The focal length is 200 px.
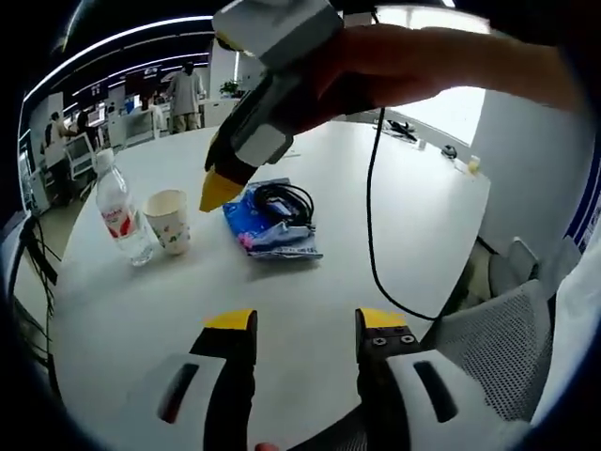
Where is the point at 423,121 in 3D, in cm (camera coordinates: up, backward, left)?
(131.2, -197.6, -150.1)

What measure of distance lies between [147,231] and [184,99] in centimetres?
262.5

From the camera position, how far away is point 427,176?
2.250 feet

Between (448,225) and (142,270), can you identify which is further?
(448,225)

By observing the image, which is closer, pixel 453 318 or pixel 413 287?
pixel 453 318

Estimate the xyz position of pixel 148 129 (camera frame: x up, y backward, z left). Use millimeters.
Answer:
(1091, -1542, 1817)

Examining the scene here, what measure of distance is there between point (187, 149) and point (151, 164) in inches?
6.03

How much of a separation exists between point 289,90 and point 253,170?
2.37 inches

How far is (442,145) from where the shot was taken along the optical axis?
6.020 feet

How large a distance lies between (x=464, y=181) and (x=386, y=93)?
103.2 cm

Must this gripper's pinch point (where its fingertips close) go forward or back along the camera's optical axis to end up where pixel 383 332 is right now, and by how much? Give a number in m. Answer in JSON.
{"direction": "back", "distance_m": 0.045}

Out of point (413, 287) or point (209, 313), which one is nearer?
point (209, 313)

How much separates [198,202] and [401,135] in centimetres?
157.0

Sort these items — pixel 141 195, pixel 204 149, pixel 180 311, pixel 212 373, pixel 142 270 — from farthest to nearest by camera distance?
1. pixel 204 149
2. pixel 141 195
3. pixel 142 270
4. pixel 180 311
5. pixel 212 373

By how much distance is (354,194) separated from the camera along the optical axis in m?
0.458

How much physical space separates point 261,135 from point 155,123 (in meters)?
2.476

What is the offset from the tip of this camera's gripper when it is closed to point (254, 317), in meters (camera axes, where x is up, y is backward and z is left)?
(-0.004, 0.020, 0.027)

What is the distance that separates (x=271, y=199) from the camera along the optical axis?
1.208 ft

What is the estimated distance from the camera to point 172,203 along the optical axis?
0.243m

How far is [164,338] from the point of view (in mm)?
156

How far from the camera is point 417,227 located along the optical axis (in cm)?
38.7

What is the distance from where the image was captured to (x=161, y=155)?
0.561 m

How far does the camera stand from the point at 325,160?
0.616 metres

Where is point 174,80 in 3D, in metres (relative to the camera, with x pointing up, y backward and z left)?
(1.885, -1.636, 1.737)

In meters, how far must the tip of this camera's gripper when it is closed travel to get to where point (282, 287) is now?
0.129

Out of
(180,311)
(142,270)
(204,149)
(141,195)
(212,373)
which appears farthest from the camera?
(204,149)

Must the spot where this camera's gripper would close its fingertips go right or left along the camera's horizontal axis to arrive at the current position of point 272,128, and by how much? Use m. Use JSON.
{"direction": "left", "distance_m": 0.018}
